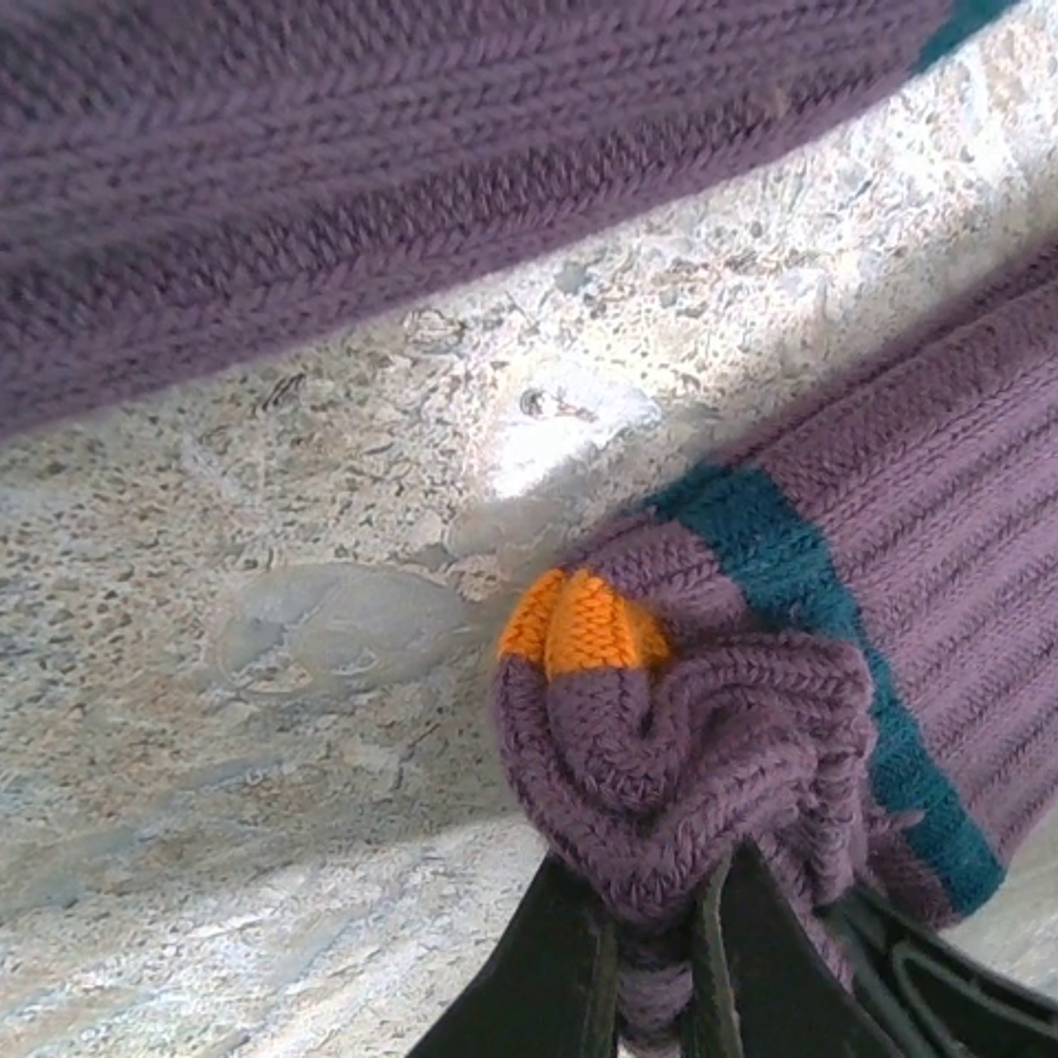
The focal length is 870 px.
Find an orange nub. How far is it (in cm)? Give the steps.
Position in the image: (580, 622)
Endpoints: (523, 601), (655, 667)
Size in the image = sqrt((655 - 523)^2 + (667 - 601)^2) = 148 px
Physical size ≈ 1.5 cm
Distance = focal length * physical size / size in the image = 870 * 1.5 / 148 = 8.8 cm
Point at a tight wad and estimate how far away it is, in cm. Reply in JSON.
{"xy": [675, 763], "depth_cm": 8.0}
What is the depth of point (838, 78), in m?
0.061
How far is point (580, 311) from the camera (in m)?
0.077
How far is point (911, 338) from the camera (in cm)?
9.5
